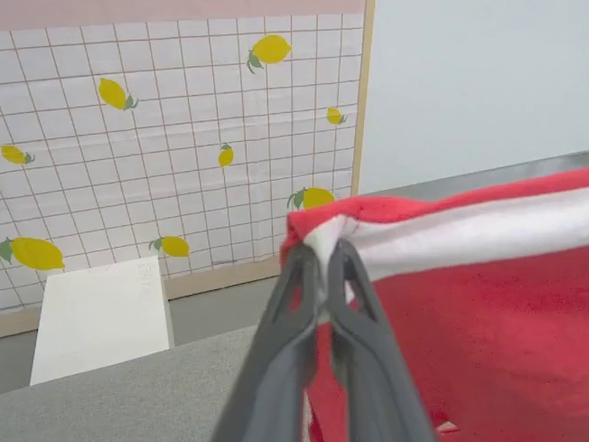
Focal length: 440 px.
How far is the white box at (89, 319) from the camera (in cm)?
77.3
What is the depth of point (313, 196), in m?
0.98
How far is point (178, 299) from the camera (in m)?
1.06
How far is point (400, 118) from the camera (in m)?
1.21
